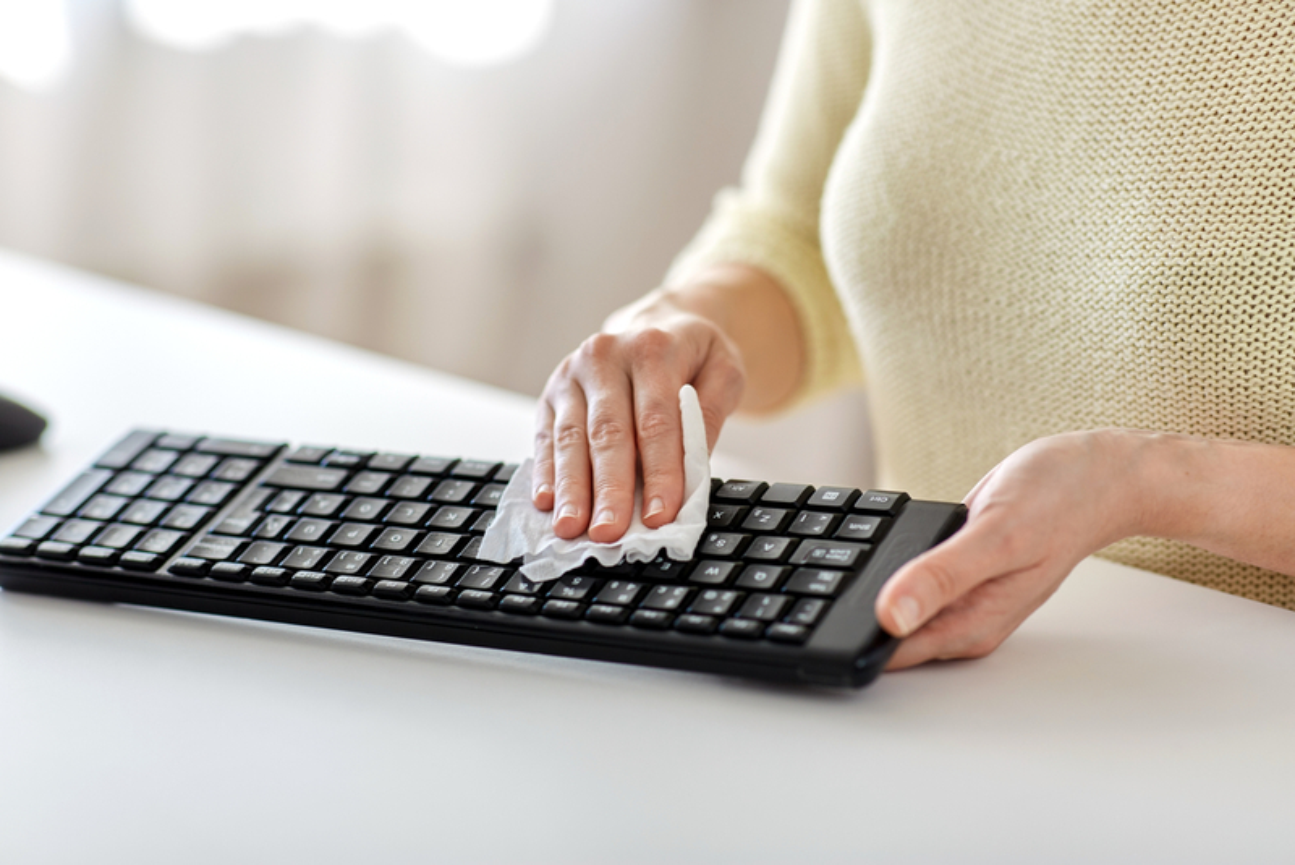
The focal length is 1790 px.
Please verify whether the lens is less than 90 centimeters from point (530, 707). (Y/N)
Y
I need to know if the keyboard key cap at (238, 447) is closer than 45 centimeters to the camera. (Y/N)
N
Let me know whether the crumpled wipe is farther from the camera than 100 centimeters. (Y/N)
N
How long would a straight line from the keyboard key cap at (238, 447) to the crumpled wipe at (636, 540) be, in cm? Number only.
22.5
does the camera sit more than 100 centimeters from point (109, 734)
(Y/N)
N
